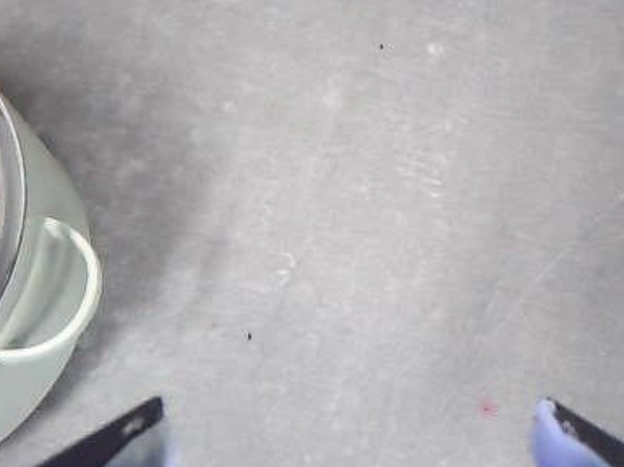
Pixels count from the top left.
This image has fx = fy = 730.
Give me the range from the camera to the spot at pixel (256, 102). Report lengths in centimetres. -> That's 52.6 centimetres.
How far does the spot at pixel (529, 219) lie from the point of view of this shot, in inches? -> Somewhere near 19.6 inches.
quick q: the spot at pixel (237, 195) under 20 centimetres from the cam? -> no
